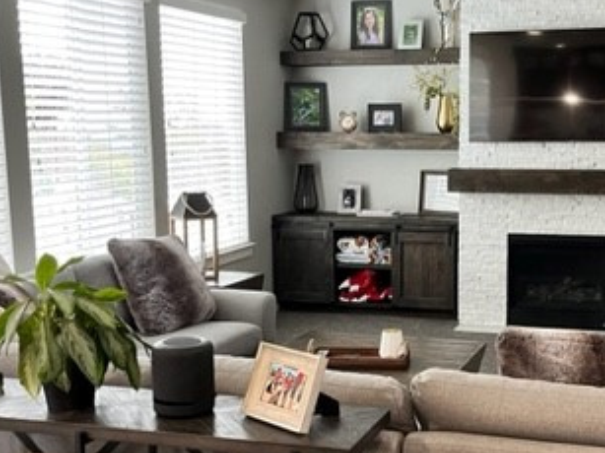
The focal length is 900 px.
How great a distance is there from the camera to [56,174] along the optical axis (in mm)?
5085

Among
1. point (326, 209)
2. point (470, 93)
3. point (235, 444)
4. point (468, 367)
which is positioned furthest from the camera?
point (326, 209)

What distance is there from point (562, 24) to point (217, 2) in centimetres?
242

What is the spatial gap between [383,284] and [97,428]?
5.01 m

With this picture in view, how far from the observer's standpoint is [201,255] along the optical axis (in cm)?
582

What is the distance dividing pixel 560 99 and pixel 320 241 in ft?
7.20

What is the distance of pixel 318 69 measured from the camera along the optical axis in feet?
24.8

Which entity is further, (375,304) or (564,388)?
(375,304)

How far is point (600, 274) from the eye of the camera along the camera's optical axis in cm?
633

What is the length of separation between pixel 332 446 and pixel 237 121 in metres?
5.04

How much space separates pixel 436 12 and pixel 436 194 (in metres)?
1.42

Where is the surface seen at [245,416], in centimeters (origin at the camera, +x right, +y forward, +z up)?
(-14, 228, -48)

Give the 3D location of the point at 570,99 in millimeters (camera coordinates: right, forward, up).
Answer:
(1882, 6194, 898)

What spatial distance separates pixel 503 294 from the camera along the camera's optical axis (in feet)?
21.5

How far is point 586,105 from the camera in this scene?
6155 mm

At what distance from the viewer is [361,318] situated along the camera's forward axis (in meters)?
7.03

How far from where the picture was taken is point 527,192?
20.7 ft

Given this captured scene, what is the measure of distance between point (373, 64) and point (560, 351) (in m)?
4.70

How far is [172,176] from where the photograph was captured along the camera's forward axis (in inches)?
241

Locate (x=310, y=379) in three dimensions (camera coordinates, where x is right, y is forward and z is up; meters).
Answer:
(0.02, 2.17, -0.37)

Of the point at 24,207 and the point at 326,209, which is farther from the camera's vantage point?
the point at 326,209

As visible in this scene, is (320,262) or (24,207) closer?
(24,207)

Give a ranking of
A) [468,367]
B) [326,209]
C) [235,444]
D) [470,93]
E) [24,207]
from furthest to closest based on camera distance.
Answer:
[326,209] > [470,93] > [24,207] > [468,367] > [235,444]
